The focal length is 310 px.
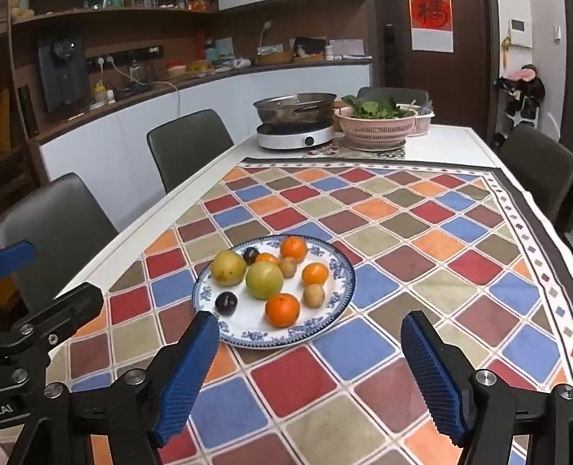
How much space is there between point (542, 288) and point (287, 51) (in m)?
2.18

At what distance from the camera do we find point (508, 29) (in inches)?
54.75

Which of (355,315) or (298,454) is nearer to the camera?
(298,454)

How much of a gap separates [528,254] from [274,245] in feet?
1.36

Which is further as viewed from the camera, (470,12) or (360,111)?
(470,12)

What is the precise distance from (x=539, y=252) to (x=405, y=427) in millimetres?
373

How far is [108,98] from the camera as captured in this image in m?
1.30

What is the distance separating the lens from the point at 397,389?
0.26 m

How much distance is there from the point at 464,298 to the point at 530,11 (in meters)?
2.40

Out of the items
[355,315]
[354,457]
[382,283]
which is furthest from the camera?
[382,283]

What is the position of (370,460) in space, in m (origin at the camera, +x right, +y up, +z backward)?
(0.067, -0.194, -0.202)

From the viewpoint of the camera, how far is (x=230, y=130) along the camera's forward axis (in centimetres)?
188.8

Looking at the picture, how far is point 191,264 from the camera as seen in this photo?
1.579 ft

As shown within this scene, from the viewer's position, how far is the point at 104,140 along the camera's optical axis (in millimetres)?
1017

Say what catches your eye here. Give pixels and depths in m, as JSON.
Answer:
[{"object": "green apple", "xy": [264, 279], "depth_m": 0.377}, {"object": "yellow pear", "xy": [229, 268], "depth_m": 0.399}, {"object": "blue-patterned white plate", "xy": [336, 312], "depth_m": 0.341}]

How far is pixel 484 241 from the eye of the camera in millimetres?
430

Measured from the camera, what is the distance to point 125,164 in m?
1.14

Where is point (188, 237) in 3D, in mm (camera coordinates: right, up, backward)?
(-182, -9, -555)
